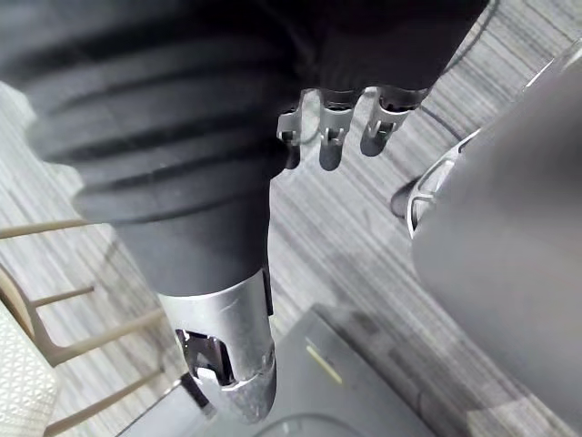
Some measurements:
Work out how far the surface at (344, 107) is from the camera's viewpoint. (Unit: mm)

132 millimeters.

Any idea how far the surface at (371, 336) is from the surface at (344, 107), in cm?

62.7 centimeters.

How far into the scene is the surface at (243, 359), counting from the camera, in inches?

2.5 inches.

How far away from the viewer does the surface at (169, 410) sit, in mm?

786 millimeters.

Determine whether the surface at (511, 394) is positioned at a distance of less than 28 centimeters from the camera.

No.

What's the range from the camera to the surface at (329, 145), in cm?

16.6 centimeters.

